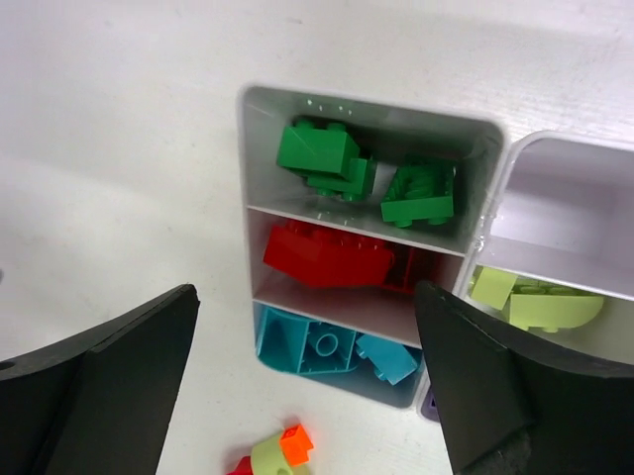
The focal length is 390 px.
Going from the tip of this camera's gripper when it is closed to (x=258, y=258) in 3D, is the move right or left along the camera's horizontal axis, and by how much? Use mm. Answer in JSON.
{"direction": "left", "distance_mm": 25}

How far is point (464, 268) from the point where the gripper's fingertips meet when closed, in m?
0.062

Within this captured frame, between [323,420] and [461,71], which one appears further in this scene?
[323,420]

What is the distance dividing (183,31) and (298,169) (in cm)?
17.4

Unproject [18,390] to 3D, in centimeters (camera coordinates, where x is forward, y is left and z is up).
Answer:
(6.2, 4.8, -2.4)

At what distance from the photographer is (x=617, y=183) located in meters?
0.220

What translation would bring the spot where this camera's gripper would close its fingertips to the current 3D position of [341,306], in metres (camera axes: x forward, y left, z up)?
(0.058, -0.017, -0.016)

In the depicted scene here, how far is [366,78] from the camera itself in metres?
0.257

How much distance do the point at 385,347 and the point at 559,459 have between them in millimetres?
148

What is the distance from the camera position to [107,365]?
0.087 metres

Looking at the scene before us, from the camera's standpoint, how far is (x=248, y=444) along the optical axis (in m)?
0.323

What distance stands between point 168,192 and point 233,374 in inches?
6.08

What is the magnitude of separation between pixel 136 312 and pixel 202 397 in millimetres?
245

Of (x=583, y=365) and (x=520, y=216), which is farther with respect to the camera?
(x=520, y=216)

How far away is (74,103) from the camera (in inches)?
12.37

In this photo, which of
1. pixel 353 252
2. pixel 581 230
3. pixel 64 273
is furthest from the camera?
pixel 64 273

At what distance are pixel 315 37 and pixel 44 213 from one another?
0.275 meters

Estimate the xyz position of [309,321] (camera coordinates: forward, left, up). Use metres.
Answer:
(0.199, 0.005, -0.041)

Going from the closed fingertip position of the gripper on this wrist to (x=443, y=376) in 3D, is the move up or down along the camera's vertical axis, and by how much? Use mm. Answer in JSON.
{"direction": "down", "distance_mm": 21}

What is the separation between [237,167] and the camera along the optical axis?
0.947ft

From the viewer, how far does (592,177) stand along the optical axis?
0.221 metres

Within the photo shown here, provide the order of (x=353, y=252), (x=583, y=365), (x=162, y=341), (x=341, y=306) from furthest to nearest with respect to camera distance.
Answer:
(x=341, y=306), (x=353, y=252), (x=162, y=341), (x=583, y=365)

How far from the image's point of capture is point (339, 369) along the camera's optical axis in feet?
0.706

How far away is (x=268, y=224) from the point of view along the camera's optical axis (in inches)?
7.58

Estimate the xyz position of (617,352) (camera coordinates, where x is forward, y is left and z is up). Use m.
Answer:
(0.197, -0.152, -0.057)

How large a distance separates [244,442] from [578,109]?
1.121 feet

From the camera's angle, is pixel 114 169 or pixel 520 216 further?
pixel 114 169
